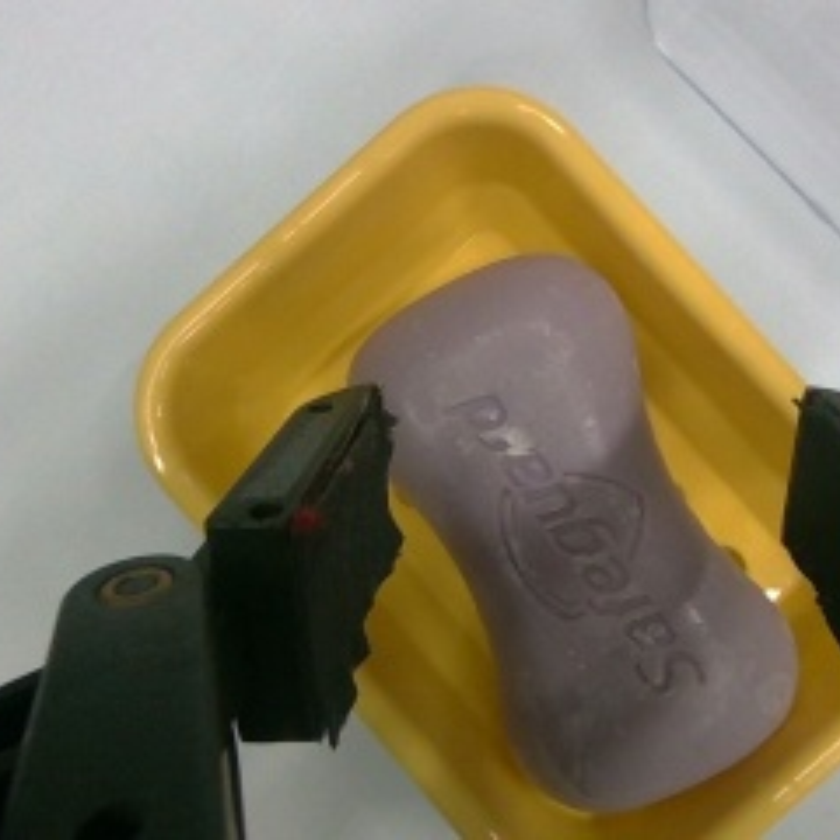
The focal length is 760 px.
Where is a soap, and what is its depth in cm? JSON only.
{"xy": [642, 642], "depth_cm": 11.6}
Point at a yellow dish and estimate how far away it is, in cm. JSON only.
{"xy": [477, 183], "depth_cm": 14.3}
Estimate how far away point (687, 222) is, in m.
0.161
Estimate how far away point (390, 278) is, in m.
0.149
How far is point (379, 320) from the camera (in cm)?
15.2
